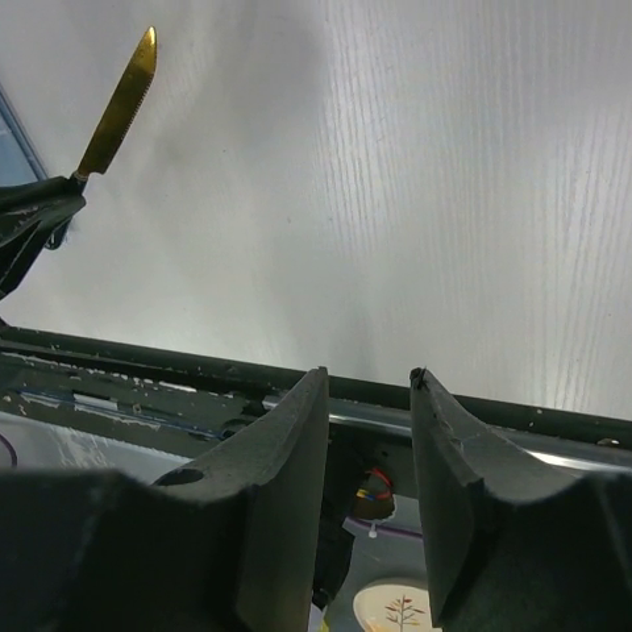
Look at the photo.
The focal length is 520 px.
Q1. Side offset from my fingertips to the knife? A rough figure will do.
A1. left: 129 mm

Q2. Distance the end effector must still advance to come level with the knife? A rough figure will do.
A2. 198 mm

